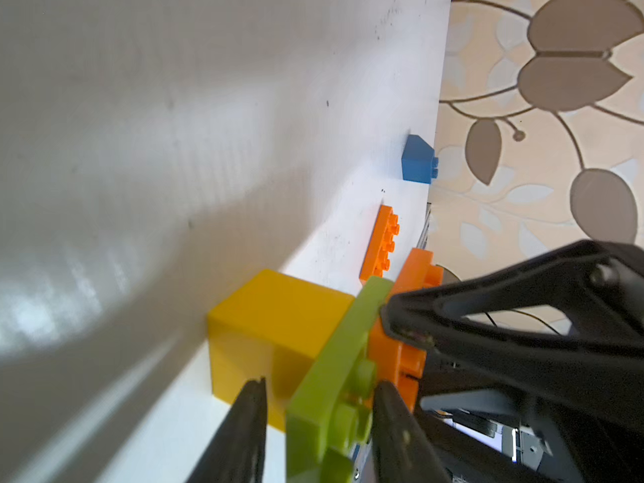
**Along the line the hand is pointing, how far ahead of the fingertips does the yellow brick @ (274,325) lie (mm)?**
About 11 mm

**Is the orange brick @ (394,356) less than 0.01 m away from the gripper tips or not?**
No

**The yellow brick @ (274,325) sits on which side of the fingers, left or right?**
Left

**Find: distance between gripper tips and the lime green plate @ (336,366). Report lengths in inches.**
About 0.7 in

